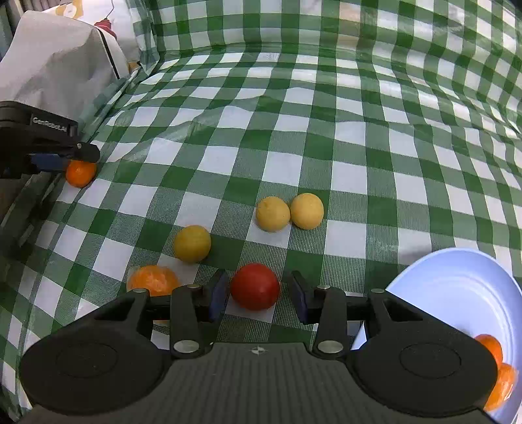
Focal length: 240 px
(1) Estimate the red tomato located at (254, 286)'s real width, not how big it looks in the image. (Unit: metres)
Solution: 0.029
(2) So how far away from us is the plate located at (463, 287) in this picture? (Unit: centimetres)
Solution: 13.8
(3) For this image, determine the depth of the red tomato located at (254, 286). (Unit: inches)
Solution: 5.3
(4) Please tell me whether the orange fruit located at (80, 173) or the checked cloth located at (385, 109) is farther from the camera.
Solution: checked cloth
